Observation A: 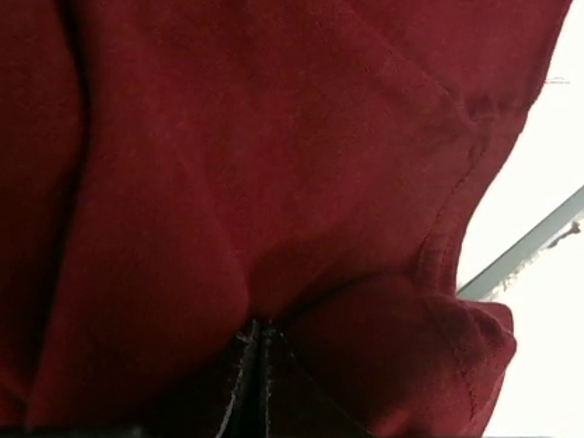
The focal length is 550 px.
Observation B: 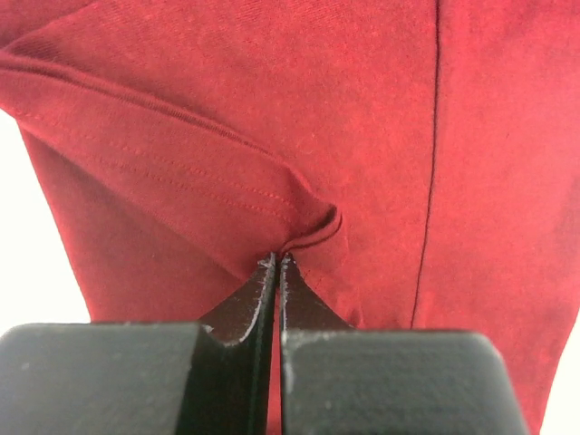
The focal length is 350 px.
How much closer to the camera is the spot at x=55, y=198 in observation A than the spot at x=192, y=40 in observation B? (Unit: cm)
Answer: 3 centimetres
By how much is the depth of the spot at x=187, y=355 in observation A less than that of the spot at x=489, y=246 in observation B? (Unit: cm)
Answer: 6 centimetres
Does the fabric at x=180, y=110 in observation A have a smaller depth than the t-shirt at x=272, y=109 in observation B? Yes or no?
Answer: yes
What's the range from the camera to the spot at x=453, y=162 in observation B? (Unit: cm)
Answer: 15 centimetres
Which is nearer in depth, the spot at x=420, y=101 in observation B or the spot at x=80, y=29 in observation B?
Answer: the spot at x=80, y=29 in observation B
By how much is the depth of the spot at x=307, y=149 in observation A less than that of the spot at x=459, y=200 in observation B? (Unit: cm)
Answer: 4 centimetres
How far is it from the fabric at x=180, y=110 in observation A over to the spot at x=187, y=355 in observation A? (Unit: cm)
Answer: 5 centimetres
